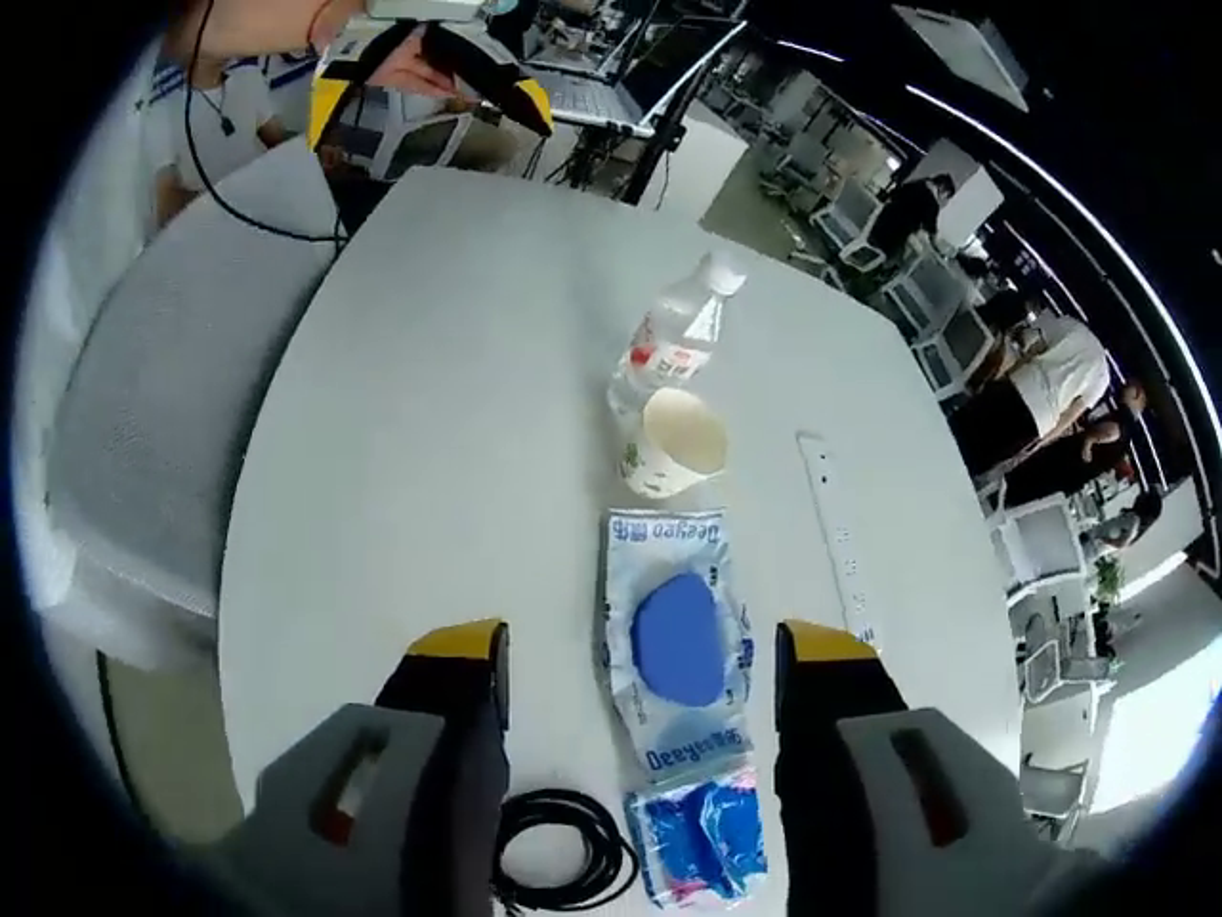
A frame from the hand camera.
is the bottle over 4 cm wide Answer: yes
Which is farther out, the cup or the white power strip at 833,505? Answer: The white power strip is more distant.
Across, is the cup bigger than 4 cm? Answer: yes
